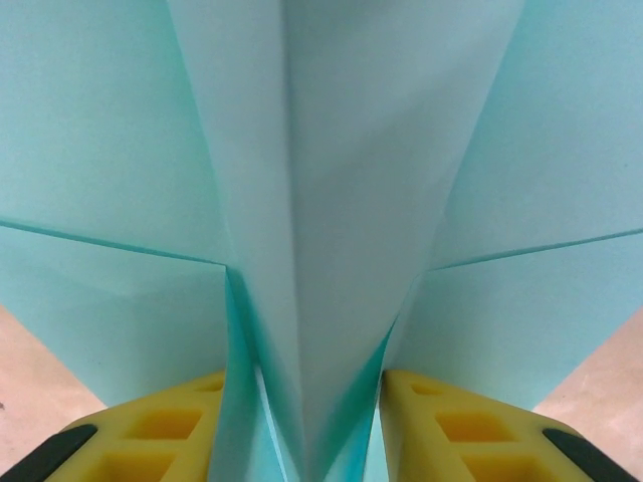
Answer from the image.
Camera distance of point (x=352, y=228) in m? No need to be exact. about 0.08 metres
Q: distance between point (x=352, y=228) and point (x=624, y=431) in m? No need to be exact. about 0.09 metres
Judge whether point (x=625, y=384) lies more than 0.051 metres away from the camera. Answer yes or no. yes
How far does point (x=85, y=370) sit from point (x=625, y=384) in m? No need to be exact. about 0.13 metres
Compute the norm of the vector from point (x=323, y=402) to point (x=595, y=89). Measure in m. No need to be exact. about 0.08 metres
